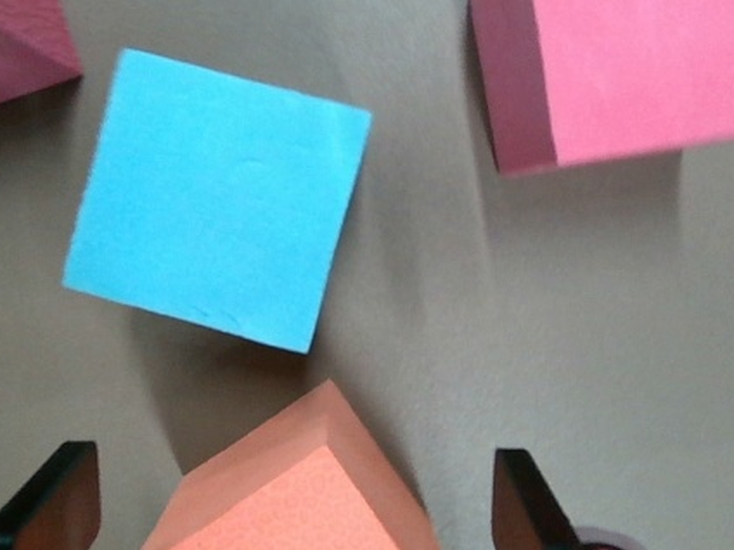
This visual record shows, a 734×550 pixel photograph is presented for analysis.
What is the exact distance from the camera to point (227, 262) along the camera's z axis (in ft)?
0.52

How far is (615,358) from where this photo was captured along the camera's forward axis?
22.3cm

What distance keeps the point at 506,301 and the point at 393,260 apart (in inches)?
1.53

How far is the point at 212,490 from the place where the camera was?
18.7cm

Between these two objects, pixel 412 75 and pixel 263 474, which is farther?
pixel 412 75

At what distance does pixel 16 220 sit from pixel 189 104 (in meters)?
0.10

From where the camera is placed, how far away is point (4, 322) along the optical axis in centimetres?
21.7

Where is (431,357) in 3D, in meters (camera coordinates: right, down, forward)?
(0.021, 0.026, 0.222)

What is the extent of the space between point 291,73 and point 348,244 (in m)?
0.06

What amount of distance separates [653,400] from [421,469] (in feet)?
0.26

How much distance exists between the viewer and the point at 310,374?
0.22 meters

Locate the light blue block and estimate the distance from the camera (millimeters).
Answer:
(215,201), 156 millimeters

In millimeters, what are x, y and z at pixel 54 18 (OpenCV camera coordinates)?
(-96, -79, 196)

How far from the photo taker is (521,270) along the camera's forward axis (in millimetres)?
220

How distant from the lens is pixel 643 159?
217 millimetres

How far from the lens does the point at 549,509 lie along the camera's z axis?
0.13m

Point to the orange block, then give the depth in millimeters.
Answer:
(300, 543), 163 millimeters

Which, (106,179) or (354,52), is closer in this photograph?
(106,179)
